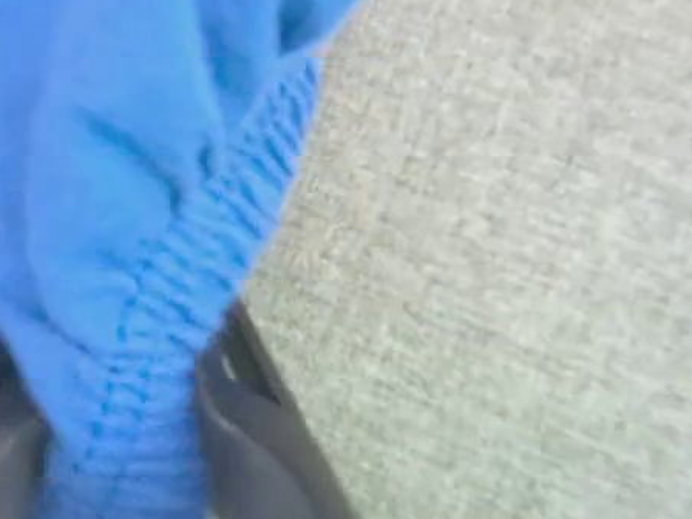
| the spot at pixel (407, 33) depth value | 111 millimeters |
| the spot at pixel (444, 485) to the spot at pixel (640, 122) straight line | 54 millimeters |
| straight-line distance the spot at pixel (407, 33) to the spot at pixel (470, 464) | 57 millimeters |
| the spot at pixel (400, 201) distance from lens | 108 millimeters |
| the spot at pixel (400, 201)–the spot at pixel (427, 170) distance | 5 millimeters |
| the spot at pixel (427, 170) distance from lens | 109 millimeters |
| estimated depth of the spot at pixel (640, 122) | 115 millimeters |
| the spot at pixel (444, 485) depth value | 105 millimeters |
